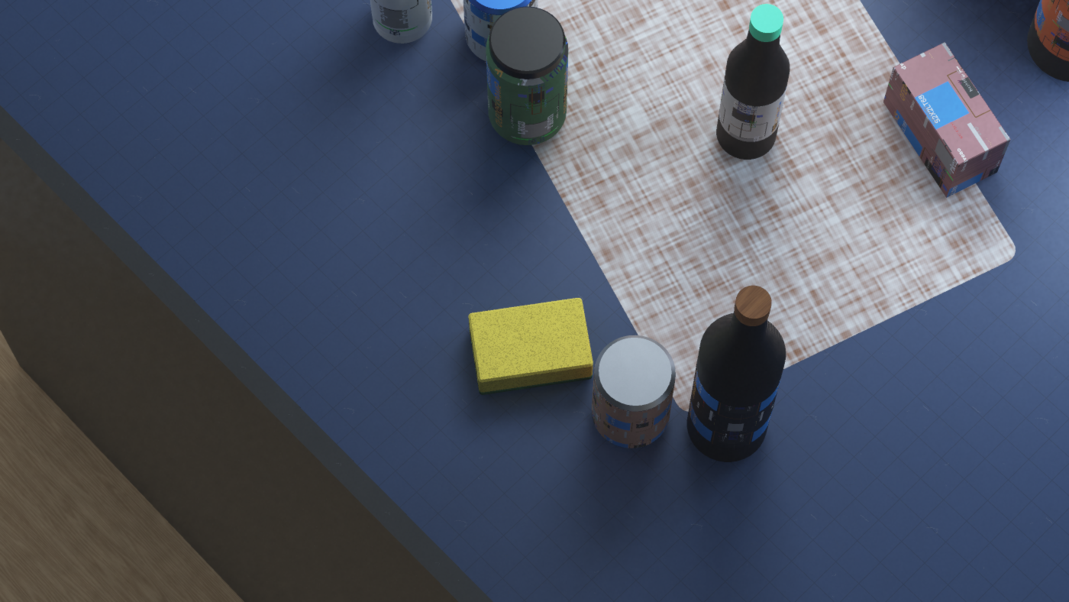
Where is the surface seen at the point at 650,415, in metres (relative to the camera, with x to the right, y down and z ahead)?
(0.106, 0.105, 2.206)

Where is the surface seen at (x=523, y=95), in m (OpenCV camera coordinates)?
(-0.011, -0.195, 2.300)

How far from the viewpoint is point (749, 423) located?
218.5 centimetres

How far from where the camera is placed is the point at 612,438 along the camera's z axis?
226.7 centimetres

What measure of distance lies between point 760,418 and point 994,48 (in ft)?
1.69

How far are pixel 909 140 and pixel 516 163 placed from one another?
39.1cm

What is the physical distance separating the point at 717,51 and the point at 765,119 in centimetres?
15.0

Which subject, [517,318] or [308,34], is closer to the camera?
[517,318]

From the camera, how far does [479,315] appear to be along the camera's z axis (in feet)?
7.53

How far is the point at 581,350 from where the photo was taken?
89.85 inches

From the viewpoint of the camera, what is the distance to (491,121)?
2.40 metres

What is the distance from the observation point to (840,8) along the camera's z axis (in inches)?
97.06

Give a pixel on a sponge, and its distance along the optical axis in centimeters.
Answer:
(531,346), 228.4 centimeters

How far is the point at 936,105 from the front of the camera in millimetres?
2339

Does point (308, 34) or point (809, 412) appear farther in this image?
point (308, 34)

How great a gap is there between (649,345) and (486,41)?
0.34m

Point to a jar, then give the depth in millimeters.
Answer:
(527, 76), 2271 millimeters

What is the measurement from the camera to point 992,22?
2459 millimetres
